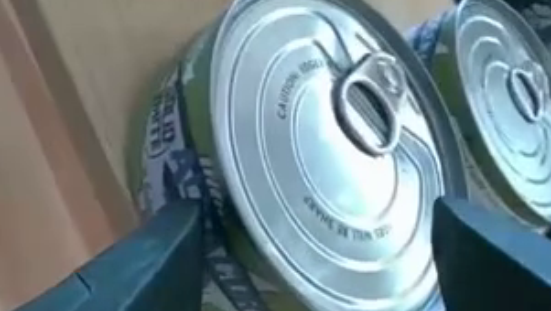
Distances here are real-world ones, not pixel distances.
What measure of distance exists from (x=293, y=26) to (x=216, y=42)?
27 mm

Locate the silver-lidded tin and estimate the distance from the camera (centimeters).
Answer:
(306, 182), 12.5 centimeters

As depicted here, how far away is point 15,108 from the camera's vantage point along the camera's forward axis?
274 mm

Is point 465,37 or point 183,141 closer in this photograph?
point 183,141

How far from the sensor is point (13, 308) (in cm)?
24.9

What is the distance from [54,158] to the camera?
0.917 feet

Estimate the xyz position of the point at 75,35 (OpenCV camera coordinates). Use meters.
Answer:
(-0.047, -0.028, 0.137)

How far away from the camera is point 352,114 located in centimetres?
14.0

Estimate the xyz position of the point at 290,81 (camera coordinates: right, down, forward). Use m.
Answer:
(0.003, -0.017, 0.133)

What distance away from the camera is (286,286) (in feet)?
0.370

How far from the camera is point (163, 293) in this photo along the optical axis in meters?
0.078

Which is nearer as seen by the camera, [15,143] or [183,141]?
[183,141]

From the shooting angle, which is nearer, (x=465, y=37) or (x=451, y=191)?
(x=451, y=191)

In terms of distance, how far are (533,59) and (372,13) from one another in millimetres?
101

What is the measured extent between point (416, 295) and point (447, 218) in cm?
4.1

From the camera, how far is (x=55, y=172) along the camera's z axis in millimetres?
278

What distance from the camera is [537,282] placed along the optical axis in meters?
0.074

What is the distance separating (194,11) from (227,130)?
62 mm
